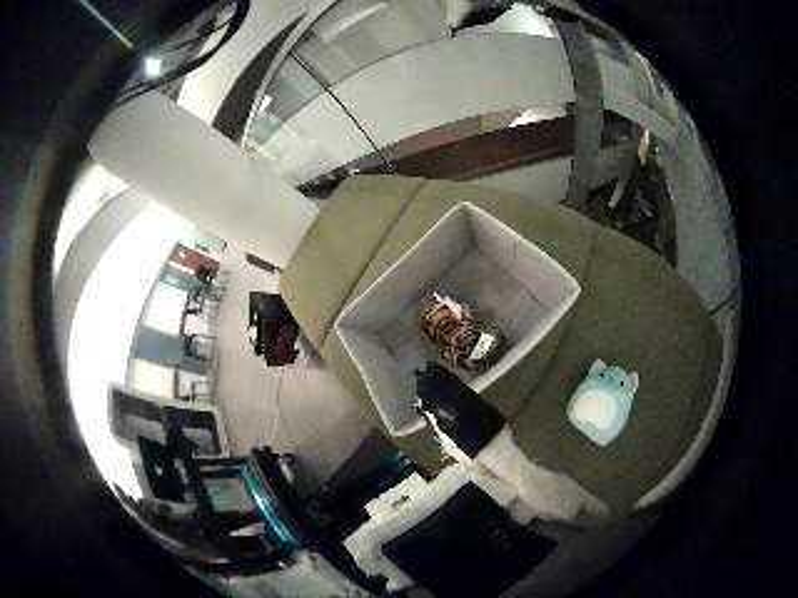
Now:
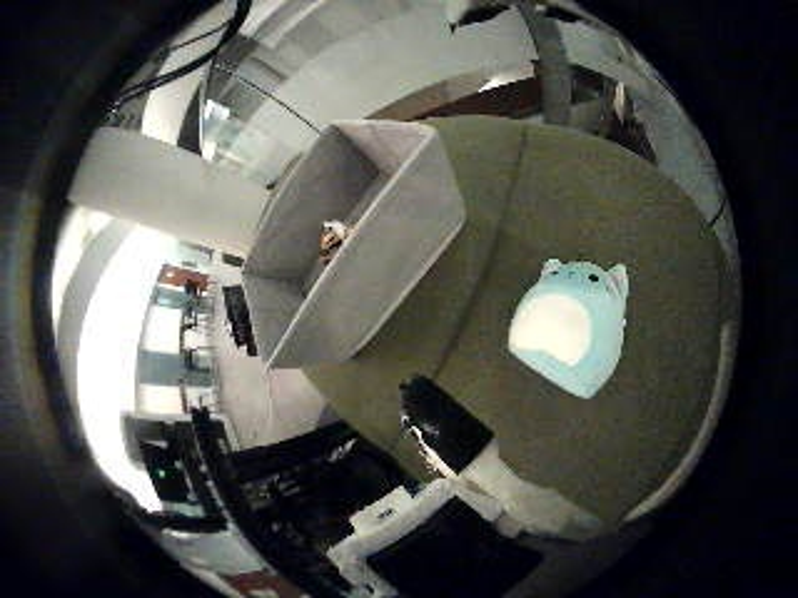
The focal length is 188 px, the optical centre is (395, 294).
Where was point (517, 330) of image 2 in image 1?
[573, 407]
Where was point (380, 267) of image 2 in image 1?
hidden
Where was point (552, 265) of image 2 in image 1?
[600, 367]
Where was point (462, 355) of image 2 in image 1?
[531, 413]
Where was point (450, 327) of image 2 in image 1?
[526, 394]
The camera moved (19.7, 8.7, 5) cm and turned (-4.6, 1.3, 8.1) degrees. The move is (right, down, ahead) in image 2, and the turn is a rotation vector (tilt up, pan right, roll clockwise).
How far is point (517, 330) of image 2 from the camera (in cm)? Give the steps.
In image 1: (573, 407)
Lens distortion: too large to triangulate
Estimated depth ≈ 15.7 cm
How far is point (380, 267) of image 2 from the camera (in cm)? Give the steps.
In image 1: hidden, so can't triangulate
Estimated depth ≈ 21.0 cm
